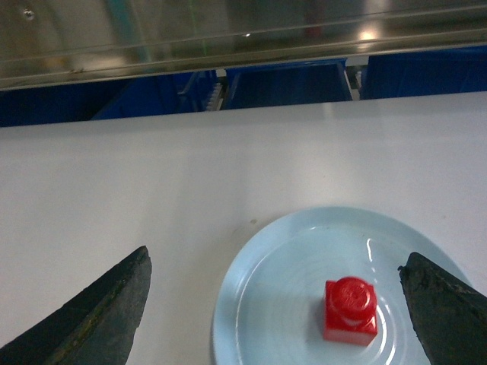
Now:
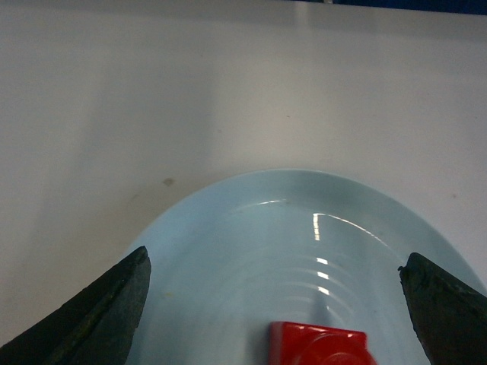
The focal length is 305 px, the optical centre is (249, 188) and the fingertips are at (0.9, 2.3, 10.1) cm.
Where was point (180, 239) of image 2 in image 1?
[264, 253]
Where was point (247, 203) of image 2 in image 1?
[302, 229]
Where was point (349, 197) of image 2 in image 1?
[367, 220]
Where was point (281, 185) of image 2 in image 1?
[321, 217]
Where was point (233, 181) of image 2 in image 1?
[290, 216]
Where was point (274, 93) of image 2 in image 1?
[313, 163]
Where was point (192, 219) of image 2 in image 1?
[269, 240]
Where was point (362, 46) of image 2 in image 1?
[371, 126]
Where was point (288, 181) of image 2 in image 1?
[325, 214]
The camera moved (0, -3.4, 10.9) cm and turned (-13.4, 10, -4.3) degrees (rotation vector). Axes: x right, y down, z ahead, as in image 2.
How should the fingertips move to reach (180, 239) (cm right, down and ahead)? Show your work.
Match in image 1: (264, 253)
Lens distortion: small
Without the rotation = (264, 253) rotated by (13.4, -10, 4.3) degrees = (208, 180)
Disparity in y = 180 - 239 = -59 px
Pixels from centre = 180 - 188 = -8 px
Depth = (focal length × move down - pixels from centre × move ahead) / disparity = (305 × (-3.4) - (-8) × 10.9) / (-59) = (-1037 - (-87.2)) / (-59) = -949.8 / (-59) = 16.1 cm
Right of the camera = (x - centre x) × depth / focal length = (180 - 249) × 16.1 / 305 = -3.6 cm
Down from the camera = (y - centre y) × depth / focal length = (239 - 188) × 16.1 / 305 = 2.7 cm
From the fingertips = (right, down, depth) - fingertips = (-3.6, 2.7, 16.1) - (0.9, 2.3, 10.1) = (-4.5, 0.4, 6.0) cm
Between the fingers? no
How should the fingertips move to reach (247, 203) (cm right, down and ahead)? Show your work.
Match in image 1: (302, 229)
Lens distortion: small
Without the rotation = (302, 229) rotated by (13.4, -10, 4.3) degrees = (247, 159)
Disparity in y = 159 - 203 = -44 px
Pixels from centre = 159 - 188 = -29 px
Depth = (focal length × move down - pixels from centre × move ahead) / disparity = (305 × (-3.4) - (-29) × 10.9) / (-44) = (-1037 - (-316.1)) / (-44) = -720.9 / (-44) = 16.4 cm
Right of the camera = (x - centre x) × depth / focal length = (247 - 249) × 16.4 / 305 = -0.1 cm
Down from the camera = (y - centre y) × depth / focal length = (203 - 188) × 16.4 / 305 = 0.8 cm
From the fingertips = (right, down, depth) - fingertips = (-0.1, 0.8, 16.4) - (0.9, 2.3, 10.1) = (-1.0, -1.5, 6.3) cm
Between the fingers? no
